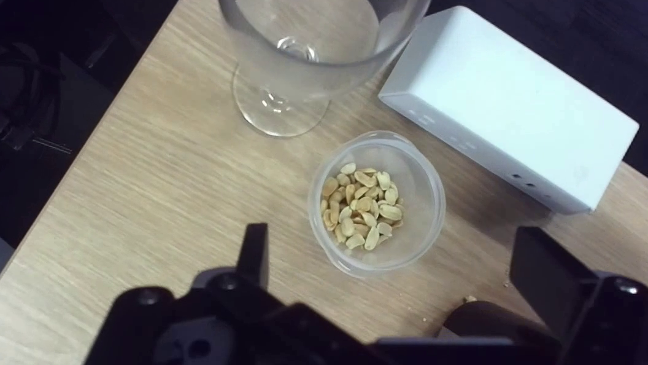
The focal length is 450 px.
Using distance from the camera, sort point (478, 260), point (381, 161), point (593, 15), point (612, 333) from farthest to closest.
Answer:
point (593, 15), point (478, 260), point (381, 161), point (612, 333)

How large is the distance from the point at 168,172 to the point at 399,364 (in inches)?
11.64

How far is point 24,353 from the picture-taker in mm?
321

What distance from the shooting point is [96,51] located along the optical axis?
0.585 m

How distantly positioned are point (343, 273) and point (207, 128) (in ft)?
0.515

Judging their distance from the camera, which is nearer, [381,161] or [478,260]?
[381,161]

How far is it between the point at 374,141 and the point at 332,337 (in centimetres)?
22.9

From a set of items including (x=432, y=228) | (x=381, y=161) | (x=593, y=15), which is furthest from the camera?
(x=593, y=15)

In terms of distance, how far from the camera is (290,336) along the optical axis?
88 millimetres

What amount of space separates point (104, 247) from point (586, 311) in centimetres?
32.1

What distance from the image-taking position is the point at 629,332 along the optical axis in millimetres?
92

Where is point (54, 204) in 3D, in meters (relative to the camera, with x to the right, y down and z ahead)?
(-0.198, 0.016, 0.325)

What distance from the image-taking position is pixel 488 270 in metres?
0.387

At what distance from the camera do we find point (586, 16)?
1.390 m

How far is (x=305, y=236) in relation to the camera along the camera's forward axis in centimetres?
35.9

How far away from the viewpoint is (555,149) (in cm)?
33.5

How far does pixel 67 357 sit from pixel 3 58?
0.780 ft

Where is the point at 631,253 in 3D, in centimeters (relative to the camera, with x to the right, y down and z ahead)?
(27.5, 6.3, 41.3)

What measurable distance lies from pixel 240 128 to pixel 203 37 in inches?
2.99

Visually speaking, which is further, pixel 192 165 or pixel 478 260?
pixel 478 260

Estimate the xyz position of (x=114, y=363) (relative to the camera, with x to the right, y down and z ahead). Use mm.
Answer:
(-40, 35, 85)

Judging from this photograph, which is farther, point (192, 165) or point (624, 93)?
point (624, 93)

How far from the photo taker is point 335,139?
0.365 meters
